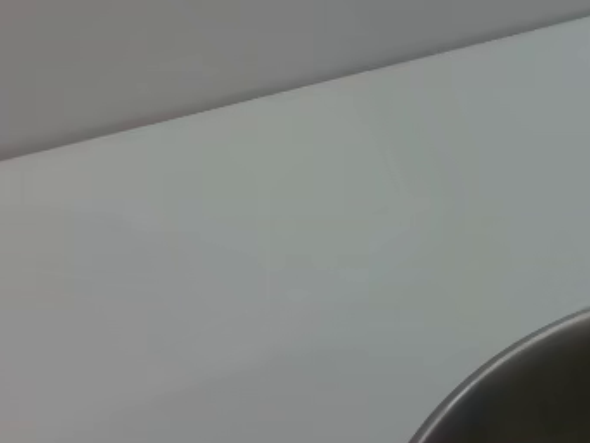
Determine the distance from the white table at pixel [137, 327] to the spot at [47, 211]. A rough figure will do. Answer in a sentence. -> As the crow flies, the white table at pixel [137, 327] to the spot at [47, 211] is 8 cm.
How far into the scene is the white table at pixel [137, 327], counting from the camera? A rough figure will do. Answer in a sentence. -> The distance between the lens and the white table at pixel [137, 327] is 40 cm.
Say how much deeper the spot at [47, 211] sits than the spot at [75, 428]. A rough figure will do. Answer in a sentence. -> In this image, the spot at [47, 211] is behind the spot at [75, 428] by roughly 8 cm.
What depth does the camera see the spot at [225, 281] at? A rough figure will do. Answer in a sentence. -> The estimated depth of the spot at [225, 281] from the camera is 42 cm.
